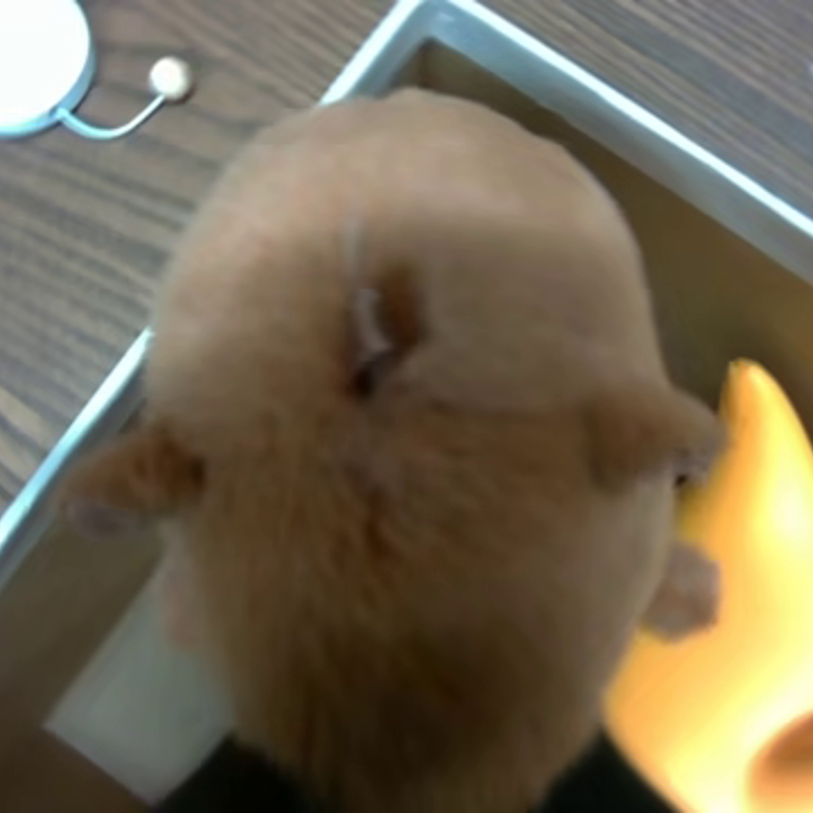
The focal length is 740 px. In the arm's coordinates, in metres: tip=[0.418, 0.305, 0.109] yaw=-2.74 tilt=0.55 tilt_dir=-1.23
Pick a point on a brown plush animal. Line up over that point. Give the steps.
Brown plush animal: at (414, 441)
Where the gripper would land: (409, 672)
Offset right in the image ≈ -0.001 m
Offset up in the image ≈ 0.028 m
Image right, in the arm's axes = (cos(yaw), sin(yaw)) = (cos(-2.74), sin(-2.74)) = (-0.920, -0.391)
Image up, in the arm's axes = (-sin(yaw), cos(yaw)) = (0.391, -0.920)
Move = offset right × image right + offset up × image up = -0.001 × (-0.920, -0.391) + 0.028 × (0.391, -0.920) = (0.012, -0.025) m
Goal = tip + move = (0.418, 0.305) + (0.012, -0.025) = (0.430, 0.280) m
Distance to move = √(0.012² + (-0.025)²) = 0.028 m
Lined up before moving (within 0.02 m)? 0.028 ≥ 0.02, so no
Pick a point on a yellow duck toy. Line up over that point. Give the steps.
Yellow duck toy: at (746, 701)
Where the gripper would land: (409, 672)
Offset right in the image ≈ 0.067 m
Offset up in the image ≈ -0.018 m
Image right, in the arm's axes = (cos(yaw), sin(yaw)) = (cos(-2.74), sin(-2.74)) = (-0.920, -0.391)
Image up, in the arm's axes = (-sin(yaw), cos(yaw)) = (0.391, -0.920)
Move = offset right × image right + offset up × image up = 0.067 × (-0.920, -0.391) + (-0.018) × (0.391, -0.920) = (-0.069, -0.010) m
Goal = tip + move = (0.418, 0.305) + (-0.069, -0.010) = (0.349, 0.295) m
Distance to move = √((-0.069)² + (-0.010)²) = 0.070 m
Lined up before moving (within 0.02 m)? 0.070 ≥ 0.02, so no
